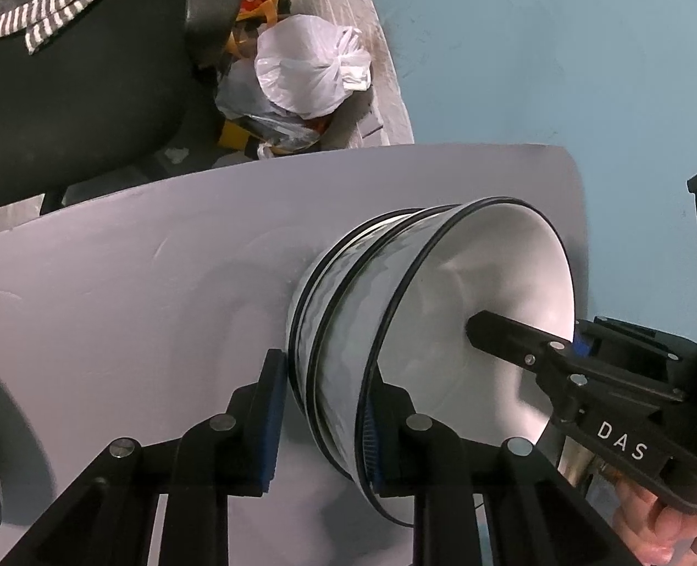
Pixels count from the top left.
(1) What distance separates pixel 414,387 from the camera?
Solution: 6.1 in.
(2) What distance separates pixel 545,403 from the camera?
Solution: 5.0 in.
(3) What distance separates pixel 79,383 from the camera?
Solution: 5.4 in.
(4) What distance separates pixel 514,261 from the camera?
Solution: 5.0 in.
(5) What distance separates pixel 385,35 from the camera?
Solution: 18.3 in.
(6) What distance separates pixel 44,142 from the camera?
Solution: 10.2 in.
